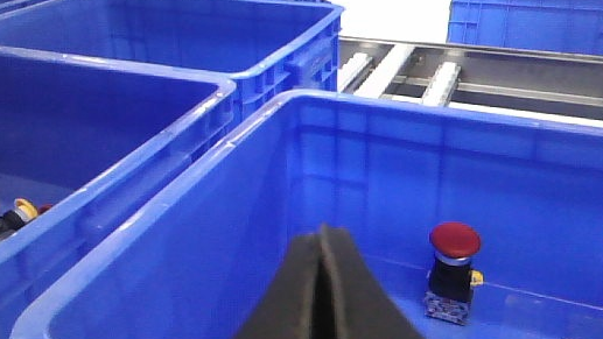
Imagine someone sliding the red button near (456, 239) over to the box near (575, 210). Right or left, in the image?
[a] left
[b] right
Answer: b
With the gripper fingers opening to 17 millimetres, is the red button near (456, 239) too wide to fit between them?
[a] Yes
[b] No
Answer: a
